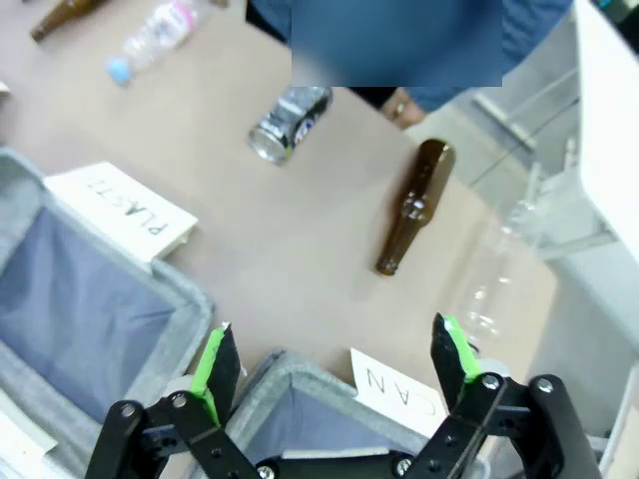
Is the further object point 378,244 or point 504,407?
point 378,244

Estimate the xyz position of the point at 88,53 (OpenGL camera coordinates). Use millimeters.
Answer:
(-325, 266, -376)

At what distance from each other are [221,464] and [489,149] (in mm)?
1922

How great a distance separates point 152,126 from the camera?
0.391 metres

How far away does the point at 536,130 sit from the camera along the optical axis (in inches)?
68.61

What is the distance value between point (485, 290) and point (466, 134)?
55.40 inches

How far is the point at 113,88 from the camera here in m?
0.381

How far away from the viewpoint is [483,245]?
0.507 metres

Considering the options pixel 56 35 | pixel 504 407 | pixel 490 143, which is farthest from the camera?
pixel 490 143

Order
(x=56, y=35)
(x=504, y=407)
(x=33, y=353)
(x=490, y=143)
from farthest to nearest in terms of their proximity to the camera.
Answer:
(x=490, y=143), (x=56, y=35), (x=33, y=353), (x=504, y=407)

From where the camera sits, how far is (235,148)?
0.419 m

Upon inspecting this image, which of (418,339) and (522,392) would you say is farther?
(418,339)

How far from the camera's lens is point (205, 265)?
0.382 m

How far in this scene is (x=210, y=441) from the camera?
0.262 ft

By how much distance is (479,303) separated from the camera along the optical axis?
0.484m

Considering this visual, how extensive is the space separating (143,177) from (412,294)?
1.180ft

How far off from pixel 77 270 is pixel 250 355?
0.216 m

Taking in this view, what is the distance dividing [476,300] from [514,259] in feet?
0.359

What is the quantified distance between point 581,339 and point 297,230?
75.06 inches

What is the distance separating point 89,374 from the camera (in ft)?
1.030

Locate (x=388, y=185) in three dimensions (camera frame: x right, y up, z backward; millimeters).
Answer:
(87, 81, -477)

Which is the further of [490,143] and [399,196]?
[490,143]

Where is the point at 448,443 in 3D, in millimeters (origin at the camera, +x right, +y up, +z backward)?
(29, -47, -73)
